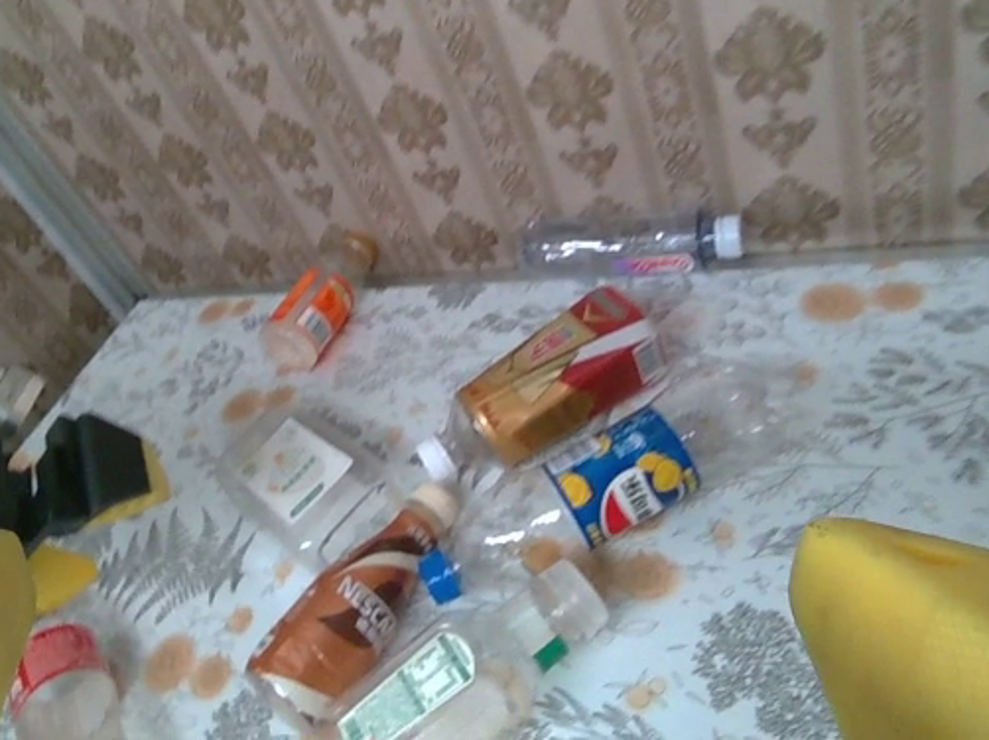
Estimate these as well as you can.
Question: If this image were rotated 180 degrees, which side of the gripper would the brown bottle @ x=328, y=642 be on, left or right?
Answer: right

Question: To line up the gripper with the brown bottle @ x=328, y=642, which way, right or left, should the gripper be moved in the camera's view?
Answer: left

